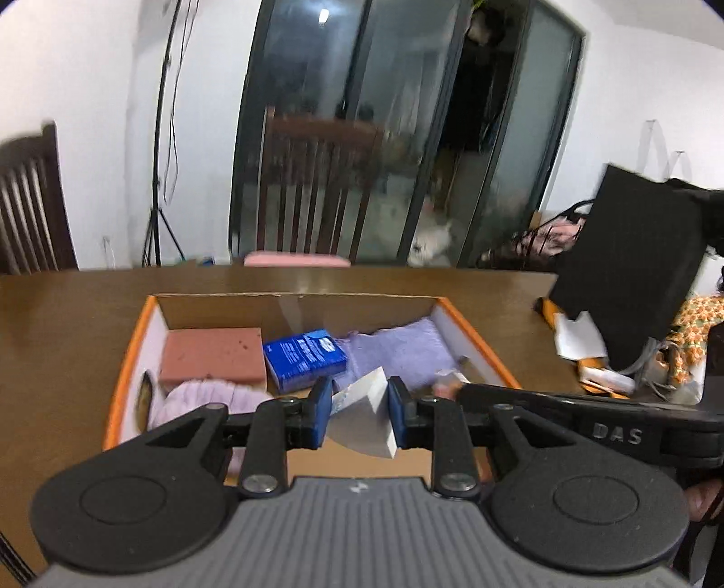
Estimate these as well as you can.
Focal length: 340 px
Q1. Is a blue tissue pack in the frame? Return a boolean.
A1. true

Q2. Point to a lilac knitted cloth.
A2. (398,351)

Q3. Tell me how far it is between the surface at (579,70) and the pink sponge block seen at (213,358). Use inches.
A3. approximately 120.0 inches

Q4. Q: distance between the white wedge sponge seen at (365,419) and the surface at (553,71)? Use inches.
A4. approximately 111.5 inches

